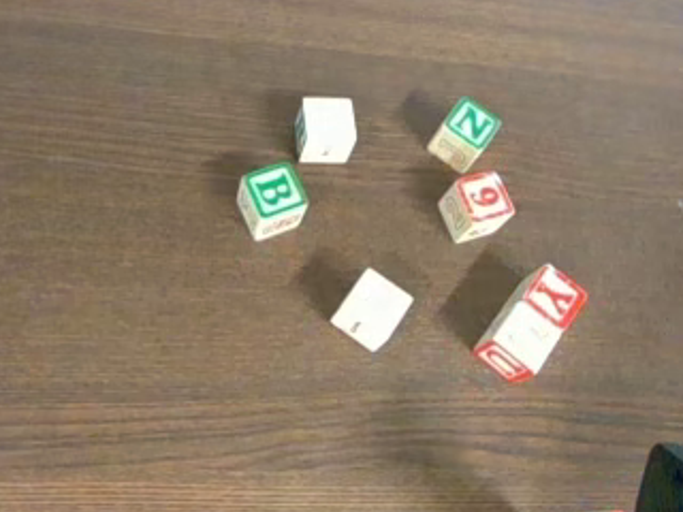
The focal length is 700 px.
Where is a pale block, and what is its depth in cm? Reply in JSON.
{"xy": [372, 312], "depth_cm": 37.8}
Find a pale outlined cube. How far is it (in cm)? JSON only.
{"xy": [272, 197], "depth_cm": 39.5}
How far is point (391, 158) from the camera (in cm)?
45.7
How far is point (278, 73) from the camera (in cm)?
46.8
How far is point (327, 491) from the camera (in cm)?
36.5
